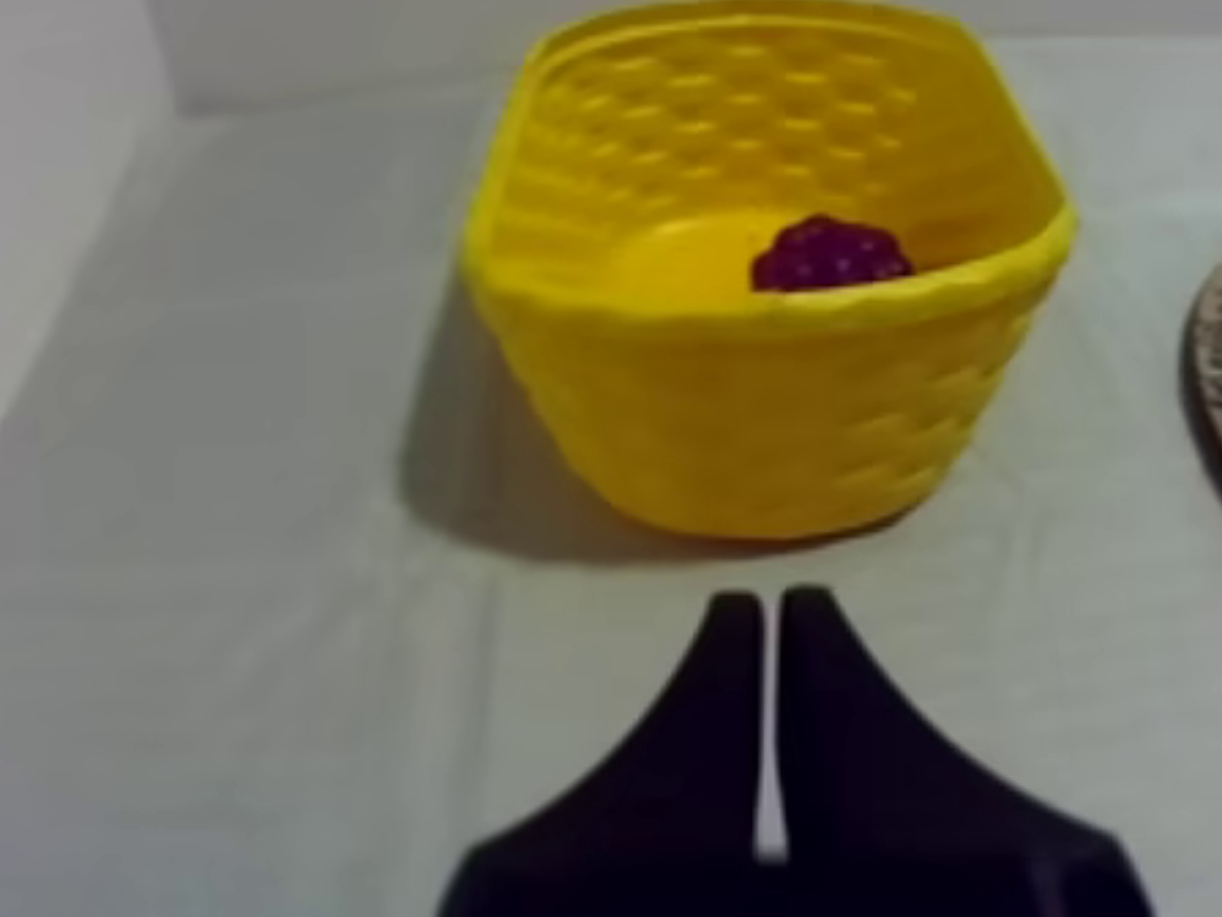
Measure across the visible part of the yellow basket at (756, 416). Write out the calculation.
Real size ≈ 17.4 cm
Opposite edges: (465, 267), (1056, 267)
Size in the image = 1056 - 465 = 591 px
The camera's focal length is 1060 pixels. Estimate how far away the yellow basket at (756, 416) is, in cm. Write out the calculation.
Depth = focal length × real size / size in the image = 1060 × 17.4 / 591 = 31.2 cm
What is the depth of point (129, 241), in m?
0.545
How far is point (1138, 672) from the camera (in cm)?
32.1
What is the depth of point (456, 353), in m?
0.453
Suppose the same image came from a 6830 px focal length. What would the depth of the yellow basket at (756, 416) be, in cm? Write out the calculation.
Depth = focal length × real size / size in the image = 6830 × 17.4 / 591 = 201.1 cm
